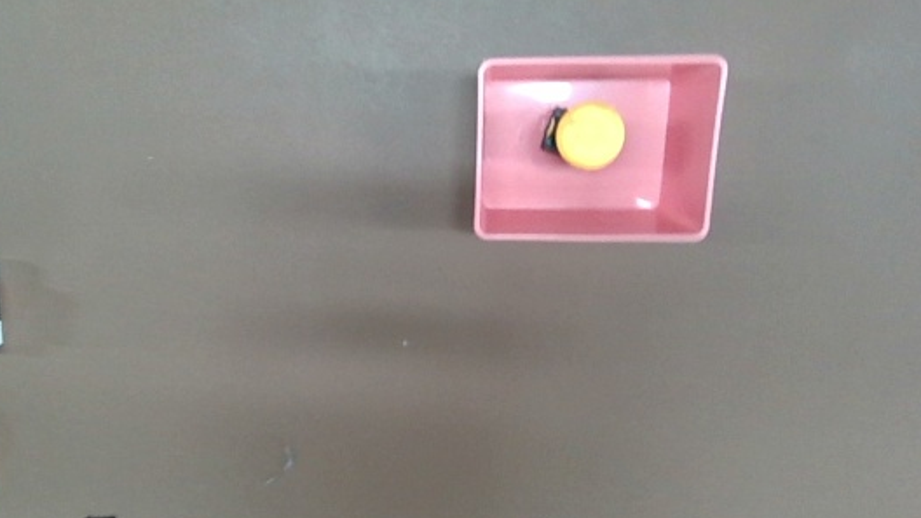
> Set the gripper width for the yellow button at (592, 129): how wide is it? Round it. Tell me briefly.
About 4 cm.
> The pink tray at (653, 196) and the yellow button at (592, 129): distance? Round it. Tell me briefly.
12 cm
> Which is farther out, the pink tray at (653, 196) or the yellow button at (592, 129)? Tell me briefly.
That's the pink tray.
